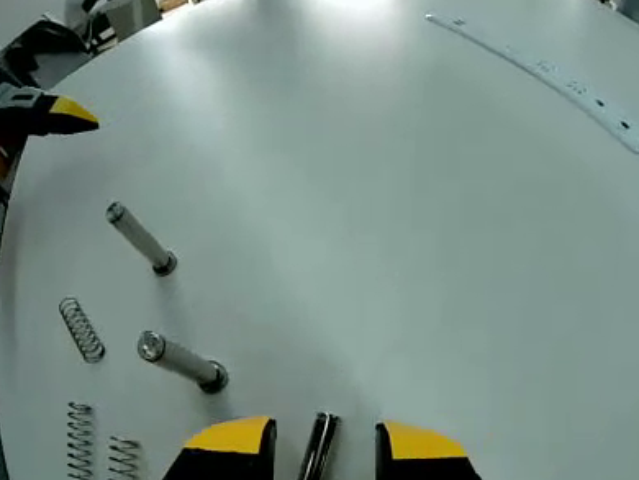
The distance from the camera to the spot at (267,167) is 24 centimetres.
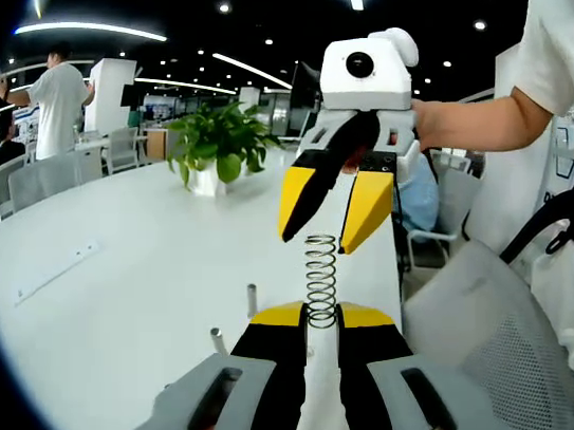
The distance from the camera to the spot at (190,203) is 62 centimetres.
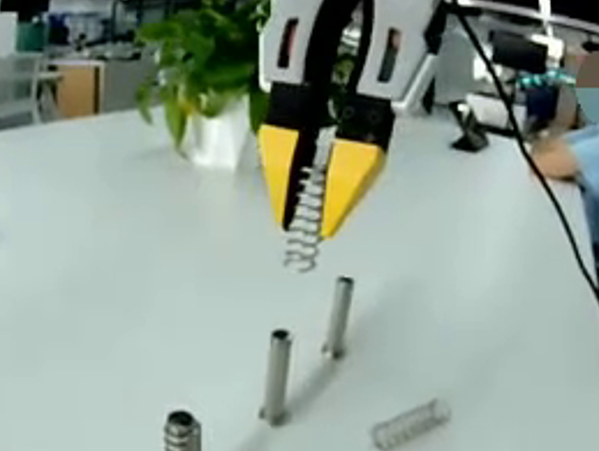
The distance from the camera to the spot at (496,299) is 44 centimetres.
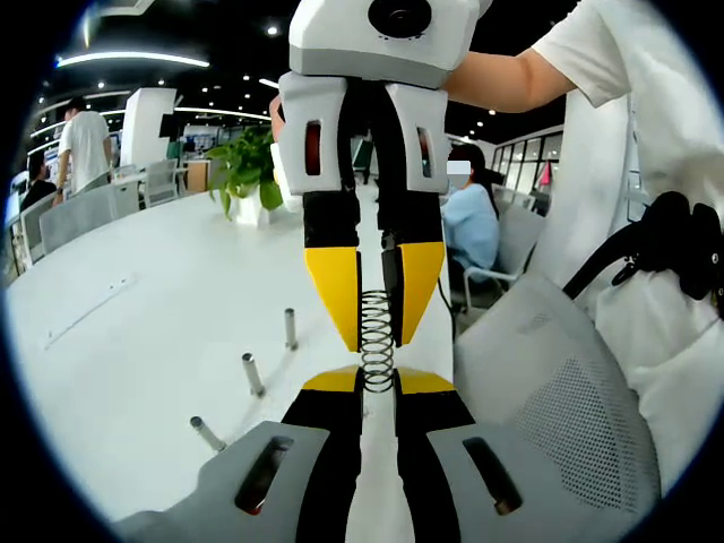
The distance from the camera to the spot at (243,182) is 54 centimetres.
